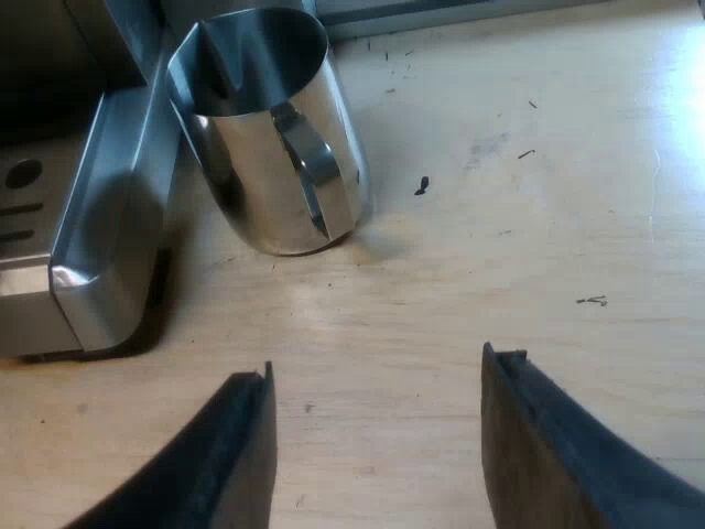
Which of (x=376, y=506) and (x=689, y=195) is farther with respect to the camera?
(x=689, y=195)

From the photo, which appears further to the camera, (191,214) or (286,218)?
(191,214)

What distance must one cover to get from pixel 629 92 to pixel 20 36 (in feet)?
1.021

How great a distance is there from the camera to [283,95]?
0.330m

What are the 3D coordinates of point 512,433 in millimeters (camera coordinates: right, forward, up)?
(24, 107, -25)

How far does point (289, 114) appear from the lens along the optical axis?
267mm

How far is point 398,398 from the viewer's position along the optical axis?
11.18 inches

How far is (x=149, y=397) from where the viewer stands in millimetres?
307

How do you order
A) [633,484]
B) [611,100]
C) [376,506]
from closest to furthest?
[633,484], [376,506], [611,100]

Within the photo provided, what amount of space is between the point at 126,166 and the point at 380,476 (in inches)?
7.28

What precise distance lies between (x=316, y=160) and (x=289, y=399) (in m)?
0.105

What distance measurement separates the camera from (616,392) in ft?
0.880

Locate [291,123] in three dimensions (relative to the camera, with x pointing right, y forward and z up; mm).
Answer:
(-28, 268, 61)

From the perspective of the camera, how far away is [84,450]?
0.297m

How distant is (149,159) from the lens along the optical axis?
0.333 metres

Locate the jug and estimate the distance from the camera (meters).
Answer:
[275,143], 0.273 meters

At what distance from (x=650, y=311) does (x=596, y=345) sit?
28mm

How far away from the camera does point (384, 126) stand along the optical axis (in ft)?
1.252
